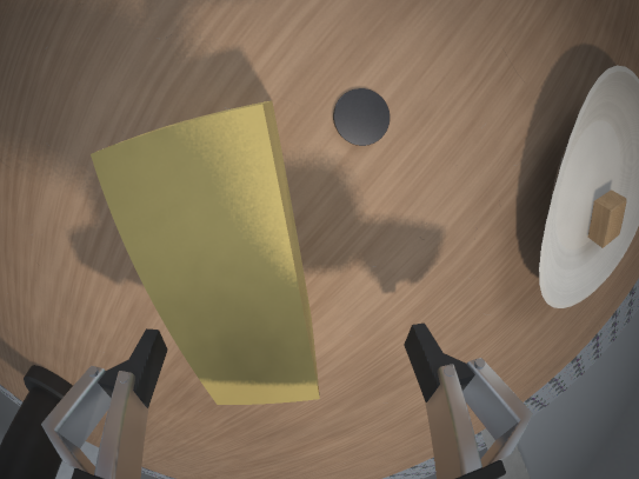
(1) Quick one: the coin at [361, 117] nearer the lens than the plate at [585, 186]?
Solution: Yes
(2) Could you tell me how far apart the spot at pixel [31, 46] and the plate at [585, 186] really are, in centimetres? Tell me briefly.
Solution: Approximately 31 centimetres.
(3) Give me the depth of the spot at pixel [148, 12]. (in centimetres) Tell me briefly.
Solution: Somewhere near 7 centimetres.
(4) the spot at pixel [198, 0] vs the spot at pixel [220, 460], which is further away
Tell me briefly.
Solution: My answer is the spot at pixel [220, 460].
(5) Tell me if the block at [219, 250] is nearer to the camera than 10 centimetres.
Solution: Yes
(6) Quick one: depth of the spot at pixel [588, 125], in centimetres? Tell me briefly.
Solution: Estimated at 10 centimetres.
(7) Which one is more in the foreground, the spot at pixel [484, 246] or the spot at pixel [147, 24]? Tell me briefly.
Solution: The spot at pixel [147, 24] is closer.
